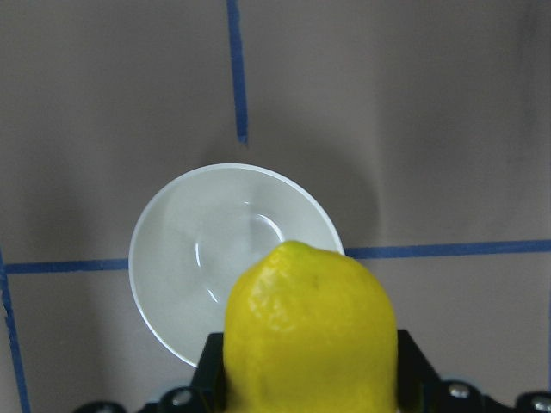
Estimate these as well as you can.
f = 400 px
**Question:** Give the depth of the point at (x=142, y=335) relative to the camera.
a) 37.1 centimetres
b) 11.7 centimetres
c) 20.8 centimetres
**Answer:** a) 37.1 centimetres

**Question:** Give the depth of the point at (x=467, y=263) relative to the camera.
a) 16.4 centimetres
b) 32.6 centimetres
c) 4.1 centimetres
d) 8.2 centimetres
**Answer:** b) 32.6 centimetres

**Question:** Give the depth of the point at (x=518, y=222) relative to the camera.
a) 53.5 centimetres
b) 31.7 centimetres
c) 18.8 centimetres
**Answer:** b) 31.7 centimetres

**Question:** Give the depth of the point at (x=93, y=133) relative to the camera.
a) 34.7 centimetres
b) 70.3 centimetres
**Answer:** a) 34.7 centimetres

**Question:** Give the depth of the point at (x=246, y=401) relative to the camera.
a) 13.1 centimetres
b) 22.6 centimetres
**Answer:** a) 13.1 centimetres

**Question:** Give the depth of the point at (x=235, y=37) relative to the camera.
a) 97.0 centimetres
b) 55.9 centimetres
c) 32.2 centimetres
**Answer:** c) 32.2 centimetres

